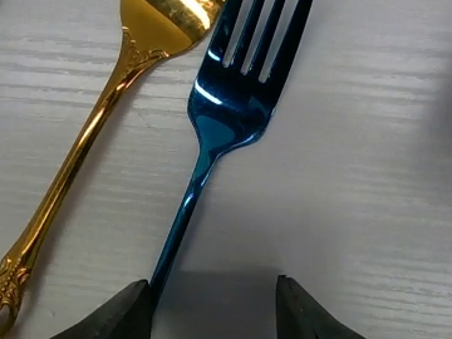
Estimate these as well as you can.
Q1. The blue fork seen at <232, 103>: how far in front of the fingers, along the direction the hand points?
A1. About 0.037 metres.

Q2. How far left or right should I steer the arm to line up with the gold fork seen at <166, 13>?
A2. 0.013 metres to the left.

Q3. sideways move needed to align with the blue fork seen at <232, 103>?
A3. 0.006 metres to the right.

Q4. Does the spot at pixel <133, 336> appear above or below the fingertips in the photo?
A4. Below.

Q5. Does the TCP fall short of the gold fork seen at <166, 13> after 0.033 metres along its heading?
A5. Yes.

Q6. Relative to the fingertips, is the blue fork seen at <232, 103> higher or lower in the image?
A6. Higher.

